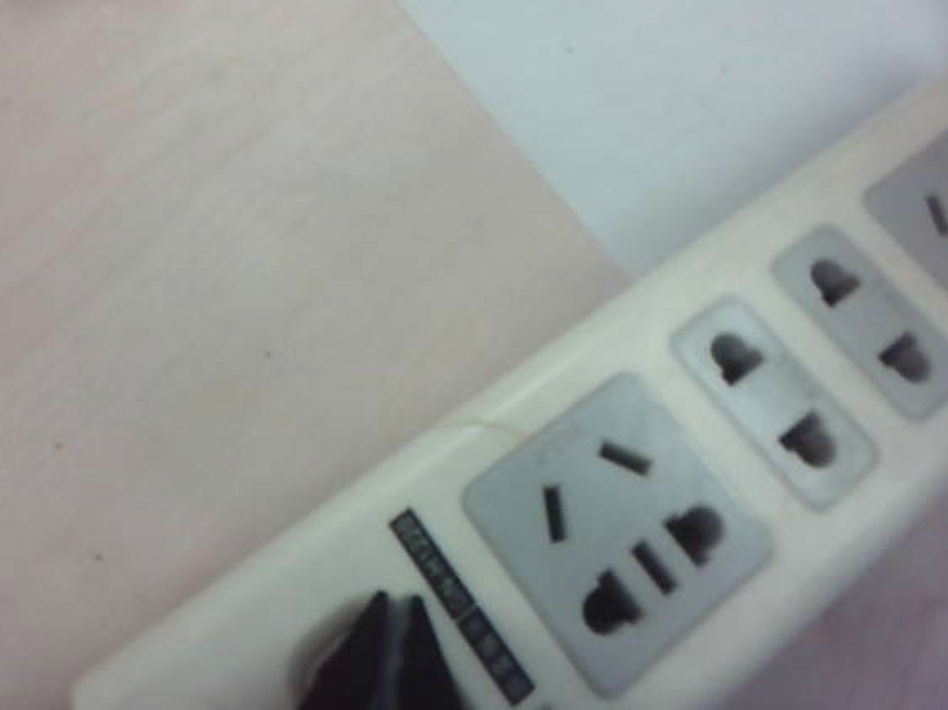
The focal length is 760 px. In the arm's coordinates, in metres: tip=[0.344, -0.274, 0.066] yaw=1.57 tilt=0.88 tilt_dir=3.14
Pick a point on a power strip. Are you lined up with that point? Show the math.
Power strip: pixel (649, 504)
Going straight down, the gripper lands at: (402, 614)
Gap right in the picture ≈ 0.035 m
Gap up in the picture ≈ 0.016 m
Picture right, in the arm's axes = (cos(yaw), sin(yaw)) = (cos(1.57), sin(1.57)) = (0.001, 1.000)
Picture up, in the arm's axes = (-sin(yaw), cos(yaw)) = (-1.000, 0.001)
Move = gap right × picture right + gap up × picture up = 0.035 × (0.001, 1.000) + 0.016 × (-1.000, 0.001) = (-0.016, 0.035) m
Goal = tip + move = (0.344, -0.274) + (-0.016, 0.035) = (0.328, -0.239) m
Length of the move = √((-0.016)² + 0.035²) = 0.038 m
Lined up (within 0.02 m)? 0.038 ≥ 0.02, so no
